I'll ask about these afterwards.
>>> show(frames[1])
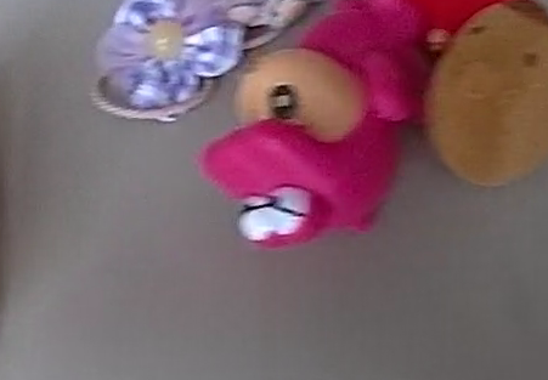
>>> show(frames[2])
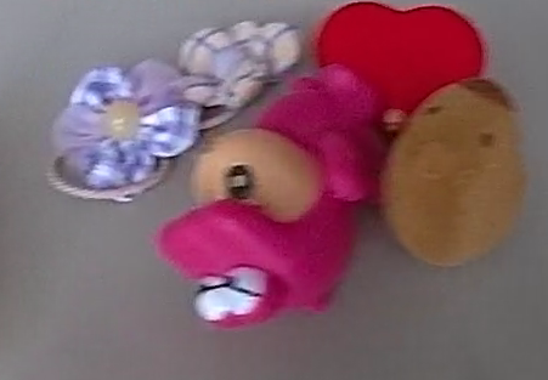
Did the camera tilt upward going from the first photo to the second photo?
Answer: yes
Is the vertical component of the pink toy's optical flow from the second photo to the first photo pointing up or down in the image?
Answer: up
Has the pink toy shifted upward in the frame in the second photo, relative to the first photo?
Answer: no
